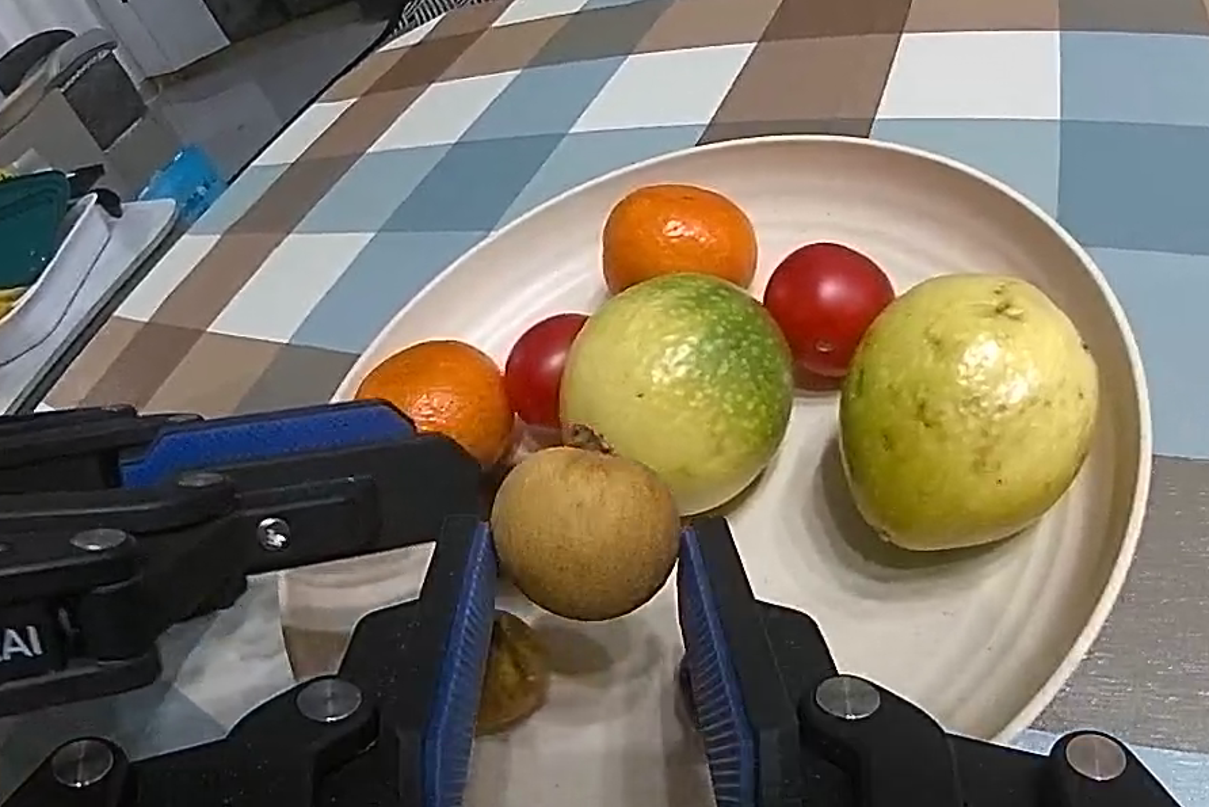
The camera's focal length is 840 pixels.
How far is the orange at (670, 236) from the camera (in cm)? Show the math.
Real span ≈ 3.9 cm
Endpoints: (603, 240), (754, 233)
Span in the image = √((754 - 603)² + (240 - 233)²) = 151 px
Depth = focal length × real span / span in the image = 840 × 3.9 / 151 = 21.7 cm
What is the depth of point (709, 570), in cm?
10.5
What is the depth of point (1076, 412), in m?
0.123
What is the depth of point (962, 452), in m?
0.126
